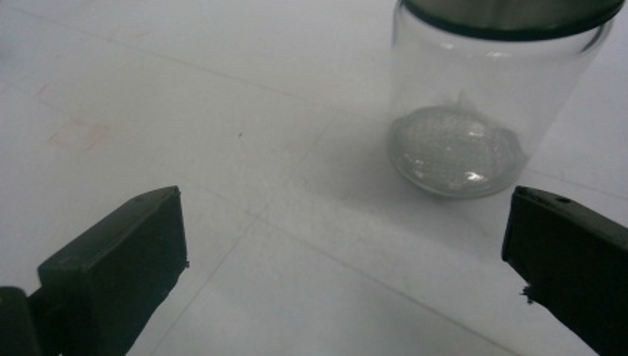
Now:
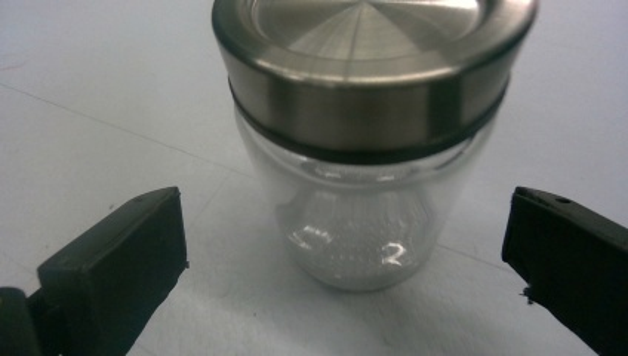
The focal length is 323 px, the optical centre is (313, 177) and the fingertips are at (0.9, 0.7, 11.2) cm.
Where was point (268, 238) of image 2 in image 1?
[377, 159]
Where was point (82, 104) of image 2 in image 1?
[203, 61]
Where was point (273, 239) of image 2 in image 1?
[381, 161]
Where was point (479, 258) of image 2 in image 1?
[565, 180]
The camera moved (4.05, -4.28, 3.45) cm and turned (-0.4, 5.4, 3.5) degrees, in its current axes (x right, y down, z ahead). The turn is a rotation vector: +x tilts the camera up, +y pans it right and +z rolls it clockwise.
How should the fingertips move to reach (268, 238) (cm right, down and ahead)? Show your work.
In image 1: (377, 159)
Lens distortion: small
With the camera's turn undone = (377, 159) rotated by (0.4, -5.4, -3.5) degrees = (345, 154)
Disparity in y = 154 − 238 = -84 px
Pixels from centre = 154 − 177 = -23 px
Depth = (focal length × move down − pixels from centre × move ahead) / disparity = (323 × (-4.28) − (-23) × 3.45) / (-84) = (-1382.44 − (-79.35)) / (-84) = -1303.09 / (-84) = 15.5 cm
Right of the camera = (x − centre x) × depth / focal length = (268 − 313) × 15.5 / 323 = -2.2 cm
Down from the camera = (y − centre y) × depth / focal length = (238 − 177) × 15.5 / 323 = 2.9 cm
Offset = (right, down, depth) − fingertips = (-2.2, 2.9, 15.5) − (0.9, 0.7, 11.2) = (-3.1, 2.2, 4.3) cm
Between the fingers? no
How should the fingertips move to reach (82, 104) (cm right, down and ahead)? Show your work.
In image 1: (203, 61)
Lens distortion: small
With the camera's turn undone = (203, 61) rotated by (0.4, -5.4, -3.5) degrees = (160, 62)
Disparity in x = 160 − 82 = 78 px
Pixels from centre = 160 − 313 = -153 px
Depth = (focal length × move right − pixels from centre × move ahead) / disparity = (323 × 4.05 − (-153) × 3.45) / 78 = (1308.15 − (-527.85)) / 78 = 1836 / 78 = 23.5 cm
Right of the camera ≈ -17.0 cm
Down from the camera ≈ -5.4 cm
Offset = (right, down, depth) − fingertips = (-17.0, -5.4, 23.5) − (0.9, 0.7, 11.2) = (-17.9, -6.1, 12.3) cm
Between the fingers? no
